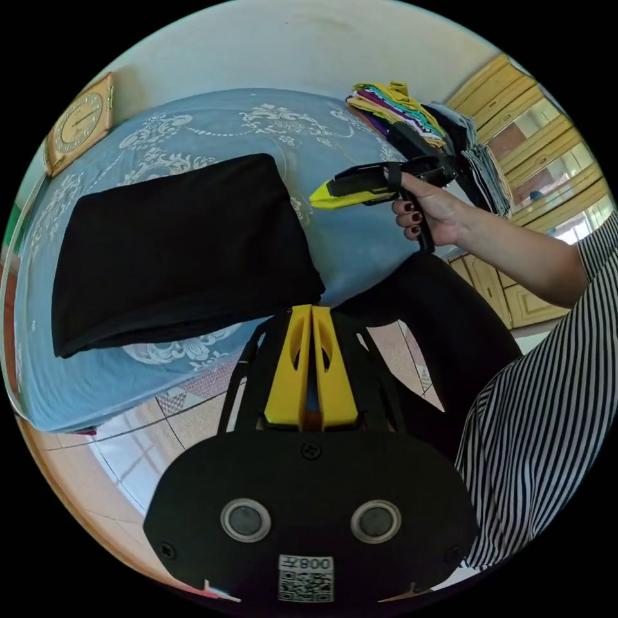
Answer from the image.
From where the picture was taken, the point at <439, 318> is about 11.3 in away.
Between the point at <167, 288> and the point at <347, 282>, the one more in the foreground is the point at <167, 288>.
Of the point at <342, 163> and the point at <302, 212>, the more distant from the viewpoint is the point at <342, 163>.
